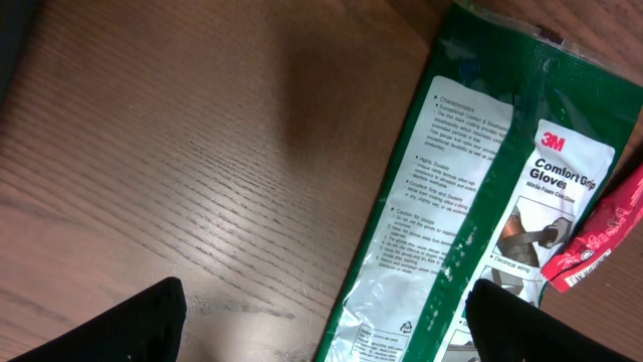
1. Would a move to the left bring the gripper in line with the red crinkled plastic snack packet at [615, 217]? True or false?
False
2. I need the approach-axis distance from the fingertips to the red crinkled plastic snack packet at [615, 217]. (Unit: centimeters) Use a full sentence.
Moving straight along its axis, the tool tip reaches the level of the red crinkled plastic snack packet at [615, 217] after 10.1 cm.
